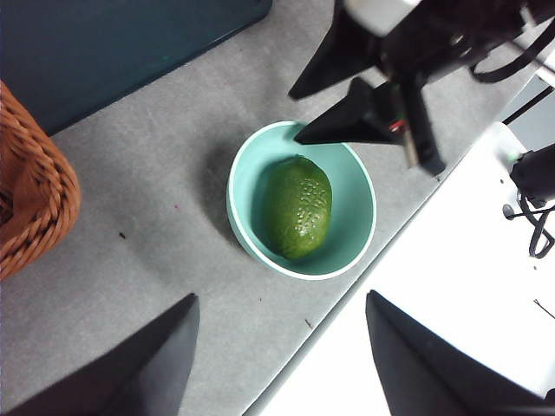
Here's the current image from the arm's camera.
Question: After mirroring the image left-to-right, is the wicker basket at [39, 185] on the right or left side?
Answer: right

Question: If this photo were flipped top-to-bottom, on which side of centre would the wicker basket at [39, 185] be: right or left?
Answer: left

